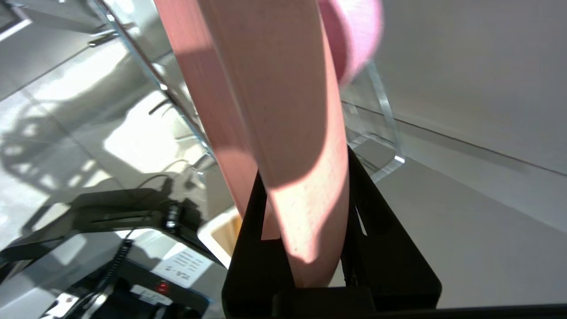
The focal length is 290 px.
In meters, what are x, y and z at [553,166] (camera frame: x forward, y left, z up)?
(0.298, -0.287, -0.004)

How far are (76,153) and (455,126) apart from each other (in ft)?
2.832

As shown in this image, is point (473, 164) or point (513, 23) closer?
point (513, 23)

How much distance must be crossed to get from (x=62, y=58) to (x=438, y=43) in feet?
2.586

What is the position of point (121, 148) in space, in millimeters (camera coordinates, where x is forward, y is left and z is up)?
(775, 438, 40)

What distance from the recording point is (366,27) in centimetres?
22.5

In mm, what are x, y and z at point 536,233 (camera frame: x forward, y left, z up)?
(374, -336, -94)

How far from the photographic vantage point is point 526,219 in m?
0.375

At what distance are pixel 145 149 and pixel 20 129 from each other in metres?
0.285

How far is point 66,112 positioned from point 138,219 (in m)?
0.350

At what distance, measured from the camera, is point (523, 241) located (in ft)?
1.320

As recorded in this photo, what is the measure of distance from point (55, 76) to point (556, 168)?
94.2 centimetres

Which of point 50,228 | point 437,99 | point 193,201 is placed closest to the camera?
point 437,99

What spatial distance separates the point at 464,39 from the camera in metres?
0.311

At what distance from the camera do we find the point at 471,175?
0.419 meters

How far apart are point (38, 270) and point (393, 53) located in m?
0.792

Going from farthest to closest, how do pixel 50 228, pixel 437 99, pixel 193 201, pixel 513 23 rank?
pixel 193 201
pixel 50 228
pixel 437 99
pixel 513 23

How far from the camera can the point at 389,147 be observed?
342mm

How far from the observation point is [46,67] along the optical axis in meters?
0.671

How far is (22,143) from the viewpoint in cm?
71.3

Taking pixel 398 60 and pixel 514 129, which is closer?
pixel 514 129

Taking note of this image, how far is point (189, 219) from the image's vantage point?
0.733 m
